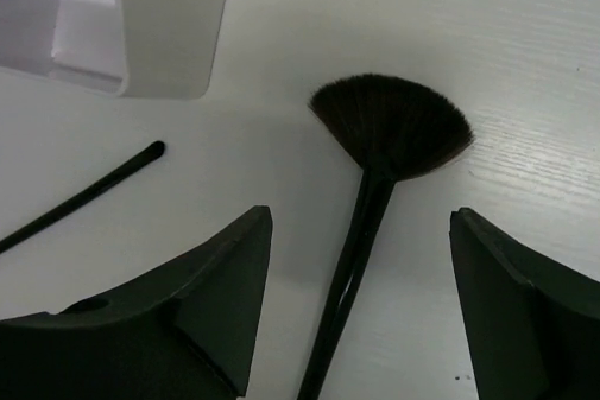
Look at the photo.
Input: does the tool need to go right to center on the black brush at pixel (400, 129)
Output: yes
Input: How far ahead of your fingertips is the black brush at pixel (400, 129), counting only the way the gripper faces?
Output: 0.077 m
